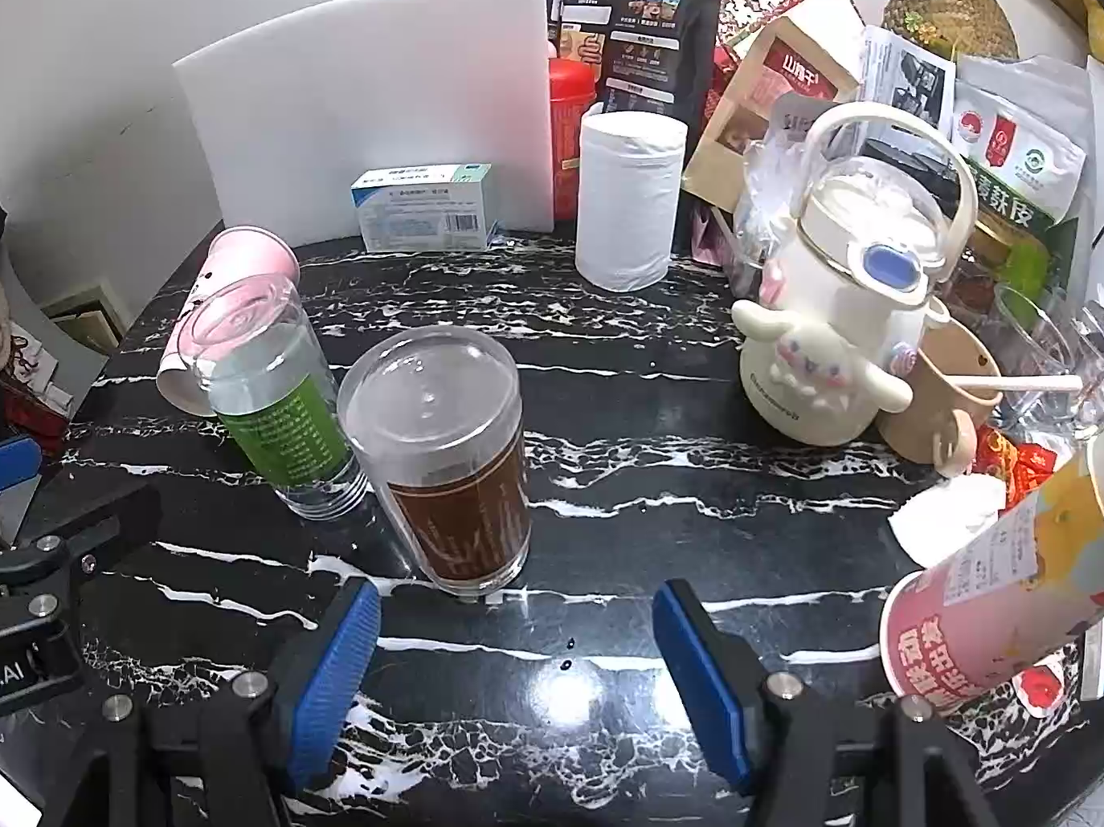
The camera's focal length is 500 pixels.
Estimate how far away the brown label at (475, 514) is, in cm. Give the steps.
Physical size ≈ 4.4 cm
Edge pixels: (418, 539), (525, 493)
Size in pixels = √((525 - 418)² + (539 - 493)²) = 116 px
Distance from the camera = focal length · physical size / size in pixels = 500 · 4.4 / 116 = 19.0 cm
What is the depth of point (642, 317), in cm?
35.9
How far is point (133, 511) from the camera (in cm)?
11.6
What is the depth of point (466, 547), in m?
0.190
